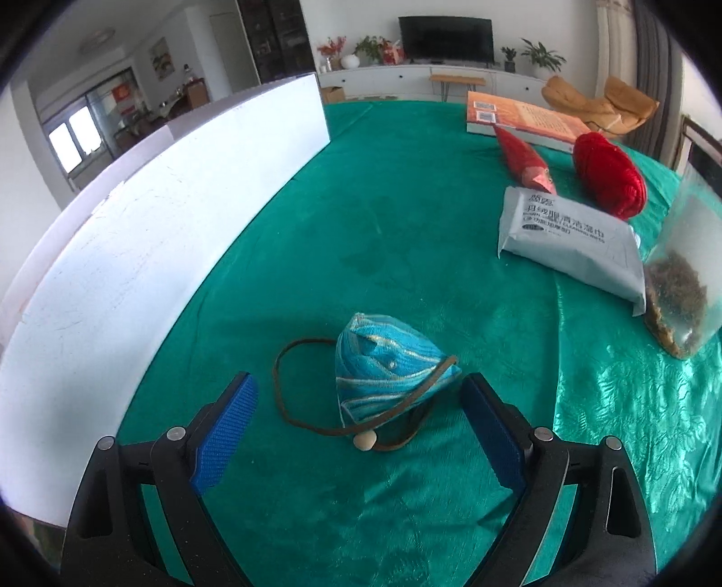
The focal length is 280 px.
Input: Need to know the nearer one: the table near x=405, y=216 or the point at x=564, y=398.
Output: the point at x=564, y=398
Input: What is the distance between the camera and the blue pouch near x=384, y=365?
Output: 9.1 centimeters
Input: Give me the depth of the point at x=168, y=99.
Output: 260.0 centimeters
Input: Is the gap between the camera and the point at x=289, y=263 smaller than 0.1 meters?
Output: no
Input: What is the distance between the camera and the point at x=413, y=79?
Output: 192.8 centimeters
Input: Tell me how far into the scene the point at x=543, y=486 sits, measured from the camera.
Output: 4.5 centimeters
